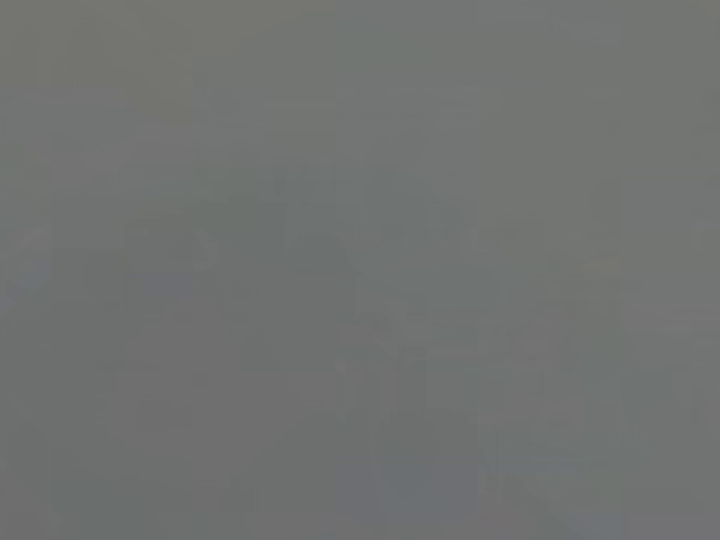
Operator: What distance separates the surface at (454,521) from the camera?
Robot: 294 mm
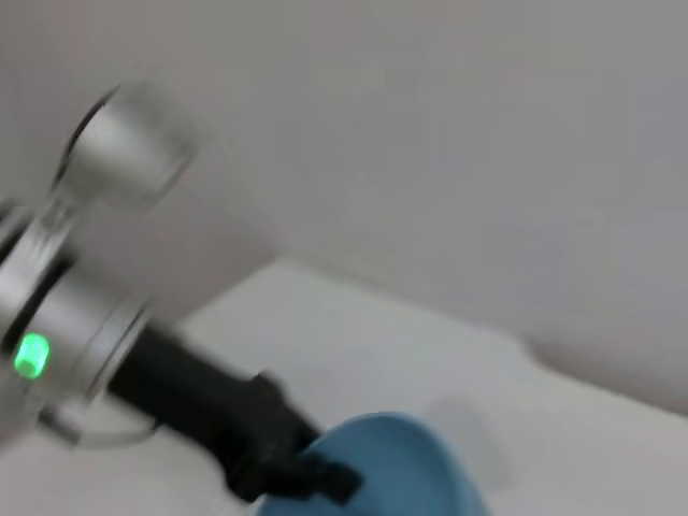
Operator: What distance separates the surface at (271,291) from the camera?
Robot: 833 mm
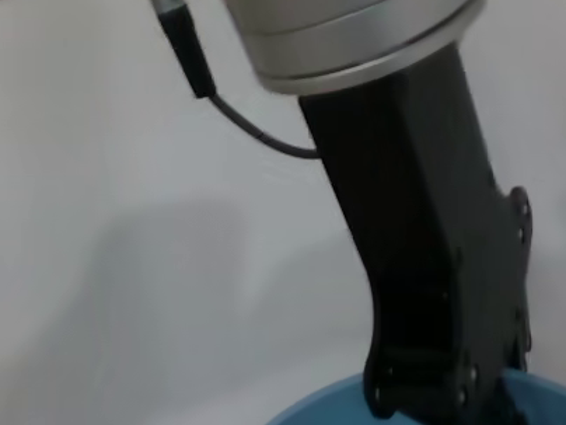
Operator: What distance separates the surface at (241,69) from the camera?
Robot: 536 mm
